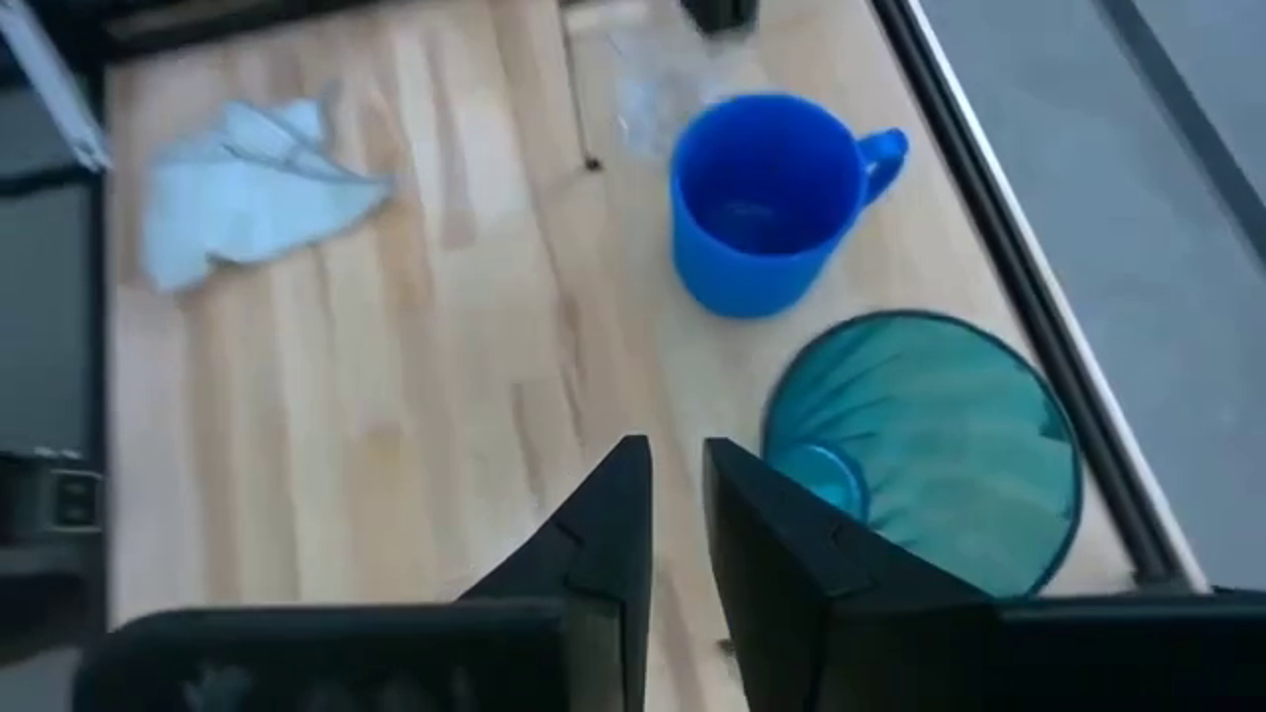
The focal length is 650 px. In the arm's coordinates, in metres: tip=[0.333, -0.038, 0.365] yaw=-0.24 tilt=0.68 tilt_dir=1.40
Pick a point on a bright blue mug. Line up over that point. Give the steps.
Bright blue mug: pixel (780, 178)
Where the gripper would land: (675, 543)
Gap right in the image ≈ 0.056 m
Gap up in the image ≈ 0.174 m
Image right, in the arm's axes = (cos(yaw), sin(yaw)) = (cos(-0.24), sin(-0.24)) = (0.971, -0.238)
Image up, in the arm's axes = (-sin(yaw), cos(yaw)) = (0.238, 0.971)
Move = gap right × image right + gap up × image up = 0.056 × (0.971, -0.238) + 0.174 × (0.238, 0.971) = (0.096, 0.156) m
Target = tip + move = (0.333, -0.038) + (0.096, 0.156) = (0.429, 0.118) m
Length of the move = √(0.096² + 0.156²) = 0.183 m
Lined up before moving (within 0.02 m)? 0.183 ≥ 0.02, so no
